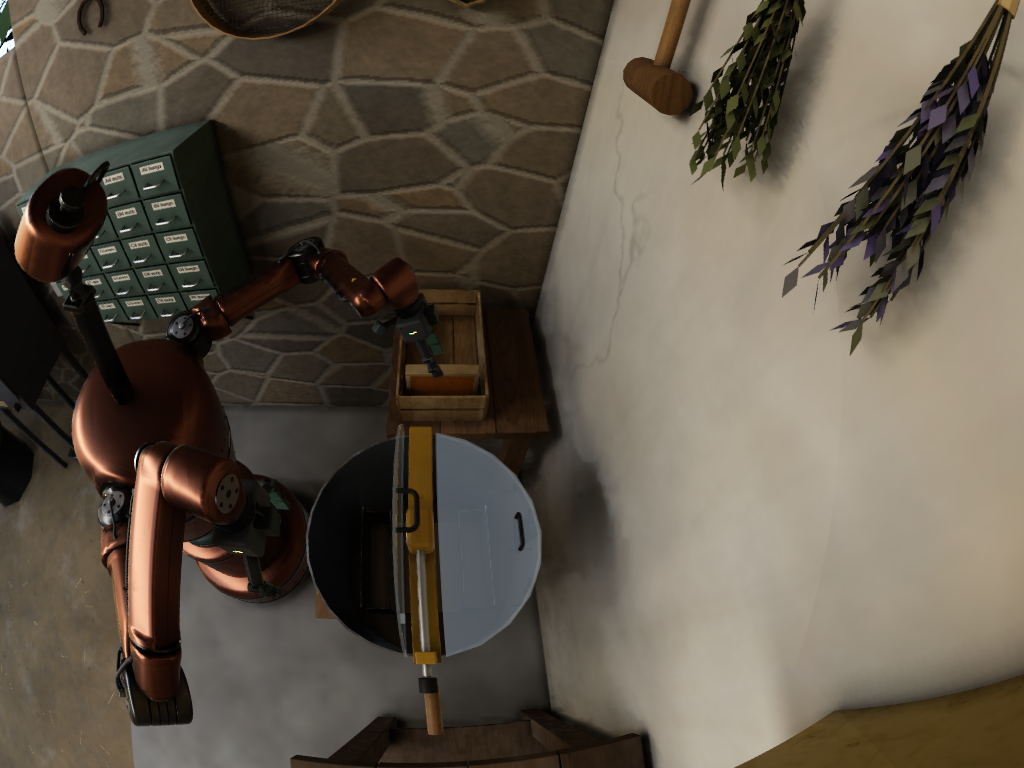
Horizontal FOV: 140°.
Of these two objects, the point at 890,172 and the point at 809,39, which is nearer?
the point at 890,172

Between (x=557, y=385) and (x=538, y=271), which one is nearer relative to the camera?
(x=557, y=385)

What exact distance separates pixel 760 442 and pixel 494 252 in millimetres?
1074

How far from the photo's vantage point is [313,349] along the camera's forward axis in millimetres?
1577

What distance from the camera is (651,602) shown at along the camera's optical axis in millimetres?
662

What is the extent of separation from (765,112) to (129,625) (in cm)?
92.8

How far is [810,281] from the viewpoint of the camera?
0.350 meters

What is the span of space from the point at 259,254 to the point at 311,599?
1.295 m

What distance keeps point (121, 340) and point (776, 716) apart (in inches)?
94.65

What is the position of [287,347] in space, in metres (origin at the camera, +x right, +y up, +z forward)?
(-0.919, 0.149, 1.545)

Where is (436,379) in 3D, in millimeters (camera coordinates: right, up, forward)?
(-196, 12, 1076)

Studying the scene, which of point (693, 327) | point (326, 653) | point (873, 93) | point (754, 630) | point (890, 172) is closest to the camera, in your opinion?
point (890, 172)

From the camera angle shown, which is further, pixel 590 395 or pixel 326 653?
pixel 326 653

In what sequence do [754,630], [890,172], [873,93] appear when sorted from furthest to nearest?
[754,630], [873,93], [890,172]

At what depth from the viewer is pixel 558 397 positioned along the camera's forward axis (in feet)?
4.193

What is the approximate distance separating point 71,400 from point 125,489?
6.452 ft

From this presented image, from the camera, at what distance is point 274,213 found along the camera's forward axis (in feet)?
3.507

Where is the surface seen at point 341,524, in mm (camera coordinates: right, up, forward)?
(-377, -311, 840)

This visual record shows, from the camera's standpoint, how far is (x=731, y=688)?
1.345 ft

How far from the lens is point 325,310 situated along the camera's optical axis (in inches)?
55.98

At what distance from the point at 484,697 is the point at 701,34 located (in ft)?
6.337

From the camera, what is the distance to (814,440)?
13.76 inches

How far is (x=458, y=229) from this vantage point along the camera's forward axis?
1.231 meters
